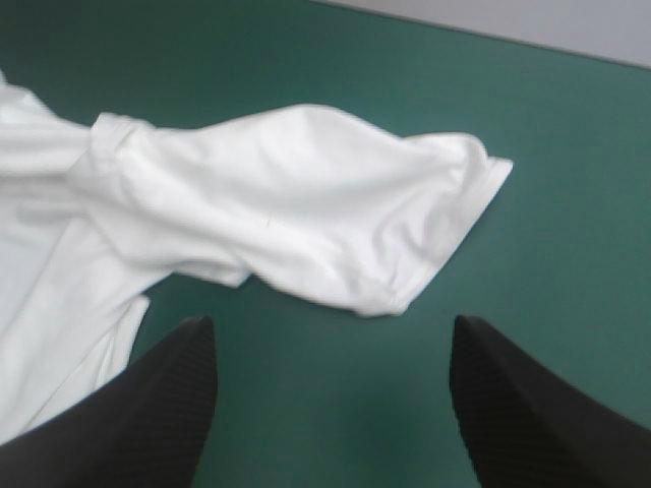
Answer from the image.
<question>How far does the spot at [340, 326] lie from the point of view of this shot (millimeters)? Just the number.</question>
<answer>351</answer>
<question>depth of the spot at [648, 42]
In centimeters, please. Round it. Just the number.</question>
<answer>40</answer>
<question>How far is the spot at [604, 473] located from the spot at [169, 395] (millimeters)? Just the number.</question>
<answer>69</answer>
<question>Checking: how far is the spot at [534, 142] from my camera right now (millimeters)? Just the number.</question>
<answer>380</answer>
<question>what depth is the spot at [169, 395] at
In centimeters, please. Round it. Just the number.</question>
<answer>9</answer>
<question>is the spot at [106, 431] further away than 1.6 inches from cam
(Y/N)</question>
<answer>Y</answer>
